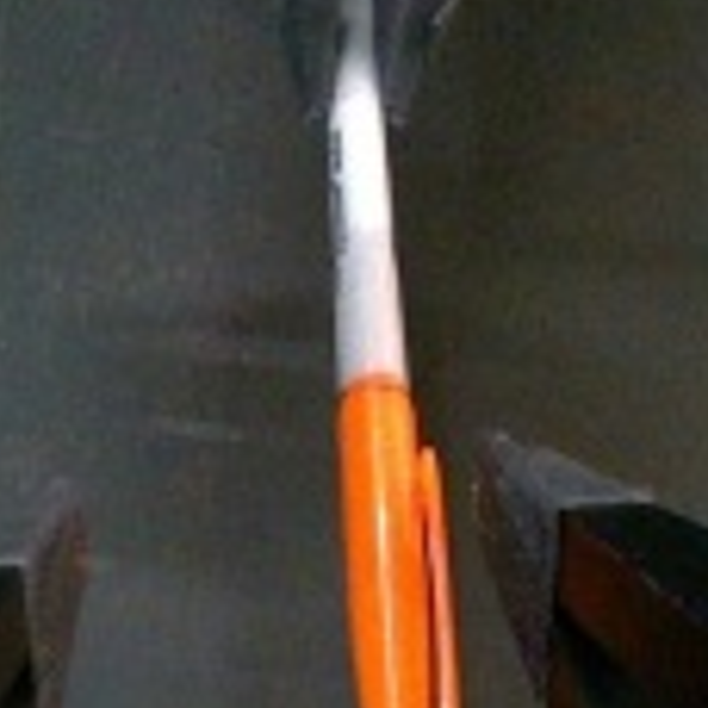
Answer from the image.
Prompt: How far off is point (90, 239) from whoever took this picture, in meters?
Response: approximately 0.28 meters

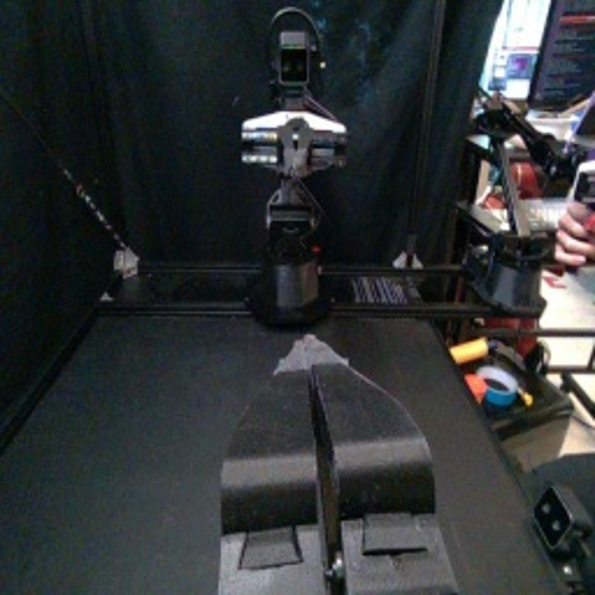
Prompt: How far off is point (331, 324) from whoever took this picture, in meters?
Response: approximately 0.79 meters

